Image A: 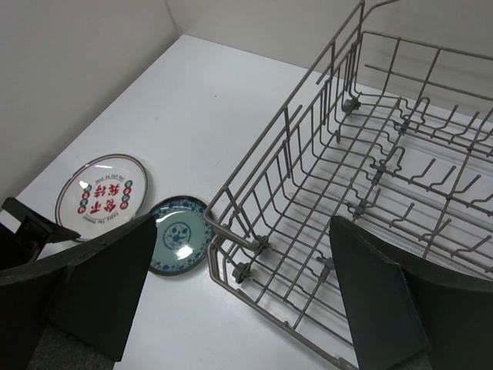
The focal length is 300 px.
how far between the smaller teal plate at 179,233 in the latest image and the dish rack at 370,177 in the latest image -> 35.0 cm.
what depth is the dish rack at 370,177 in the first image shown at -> 50.9 cm.
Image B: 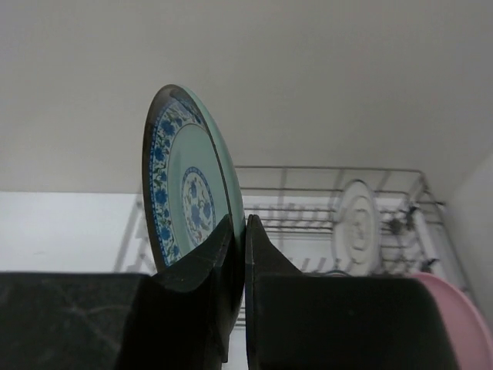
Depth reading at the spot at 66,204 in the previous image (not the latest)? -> 62.5 cm.
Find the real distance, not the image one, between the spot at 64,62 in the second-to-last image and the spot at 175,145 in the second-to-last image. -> 30.9 cm.
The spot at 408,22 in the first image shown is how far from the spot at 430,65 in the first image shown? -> 8.0 cm.
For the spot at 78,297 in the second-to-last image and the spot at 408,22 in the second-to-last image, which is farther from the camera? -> The spot at 408,22 in the second-to-last image.
